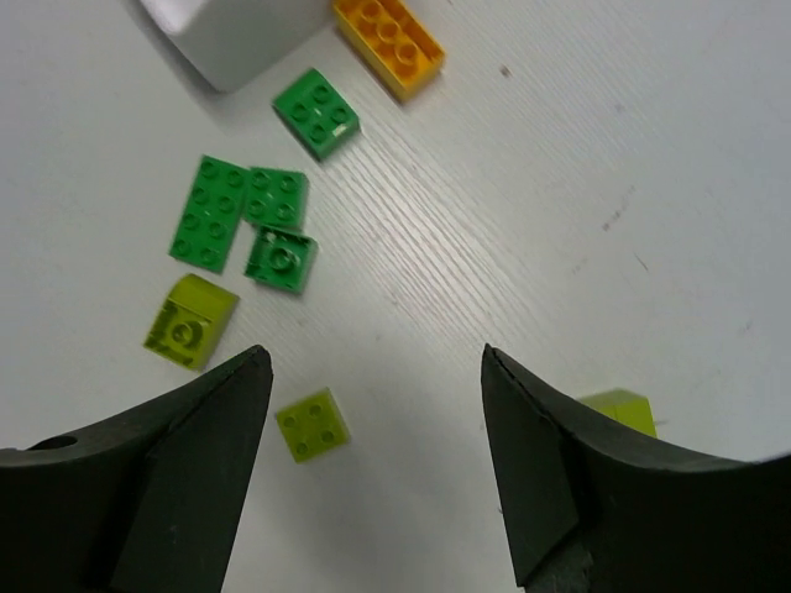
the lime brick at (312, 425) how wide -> 33 mm.
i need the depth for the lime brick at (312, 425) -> 273 mm.
